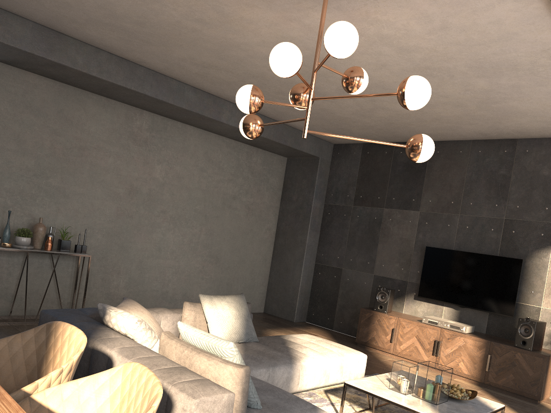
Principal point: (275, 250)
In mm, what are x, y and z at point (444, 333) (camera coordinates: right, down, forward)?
(2100, 1038, 5896)

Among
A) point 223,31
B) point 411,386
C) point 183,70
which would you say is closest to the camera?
point 411,386

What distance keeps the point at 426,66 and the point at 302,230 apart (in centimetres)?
405

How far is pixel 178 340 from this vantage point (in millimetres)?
2854

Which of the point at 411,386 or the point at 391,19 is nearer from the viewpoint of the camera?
the point at 391,19

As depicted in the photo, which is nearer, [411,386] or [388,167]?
[411,386]

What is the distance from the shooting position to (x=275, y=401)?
2.92 m

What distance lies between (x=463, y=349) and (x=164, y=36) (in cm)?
476

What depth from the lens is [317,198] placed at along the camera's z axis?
788 centimetres

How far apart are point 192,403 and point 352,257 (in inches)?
221

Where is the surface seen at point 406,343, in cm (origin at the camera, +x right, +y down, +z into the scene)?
(172, 123, 623)

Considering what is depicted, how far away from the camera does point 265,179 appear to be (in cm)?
801

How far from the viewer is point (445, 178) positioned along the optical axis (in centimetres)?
660

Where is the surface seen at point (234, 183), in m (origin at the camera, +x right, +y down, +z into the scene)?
(-0.65, -1.05, 7.54)

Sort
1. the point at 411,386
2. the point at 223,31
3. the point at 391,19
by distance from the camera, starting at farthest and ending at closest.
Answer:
the point at 223,31, the point at 411,386, the point at 391,19

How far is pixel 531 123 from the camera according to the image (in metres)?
5.33

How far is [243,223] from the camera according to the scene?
7.79 metres

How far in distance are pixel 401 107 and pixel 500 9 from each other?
2.37m

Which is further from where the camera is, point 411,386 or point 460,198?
point 460,198

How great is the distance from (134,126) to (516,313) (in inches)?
212

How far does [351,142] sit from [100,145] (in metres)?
3.86

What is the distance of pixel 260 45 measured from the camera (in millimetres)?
4291

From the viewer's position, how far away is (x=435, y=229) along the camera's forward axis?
21.8ft
